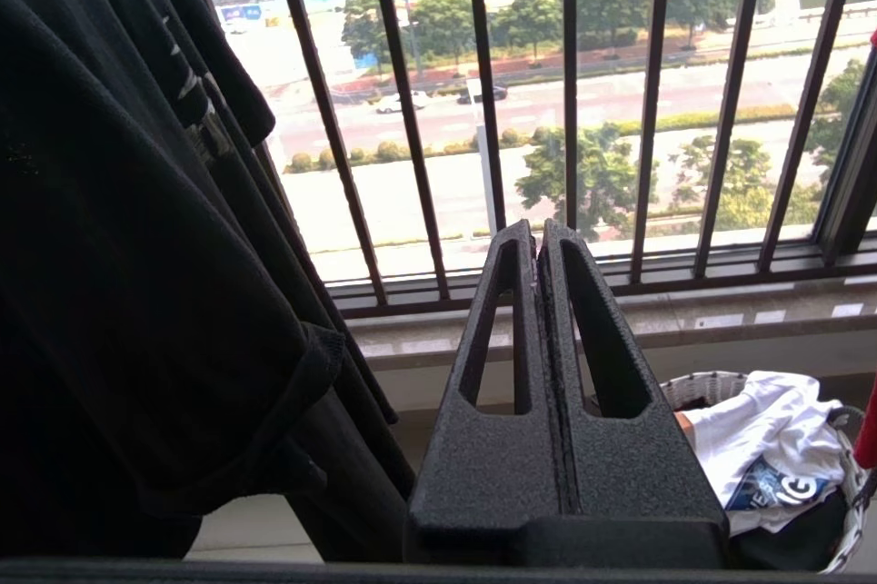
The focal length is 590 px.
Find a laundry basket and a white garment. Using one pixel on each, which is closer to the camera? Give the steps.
Laundry basket: pixel (719, 385), depth ≈ 101.7 cm
White garment: pixel (767, 446), depth ≈ 90.4 cm
Comparison: 90.4 < 101.7
Closer: white garment
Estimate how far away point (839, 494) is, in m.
0.850
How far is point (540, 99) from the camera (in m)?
0.986
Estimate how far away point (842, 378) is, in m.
1.286
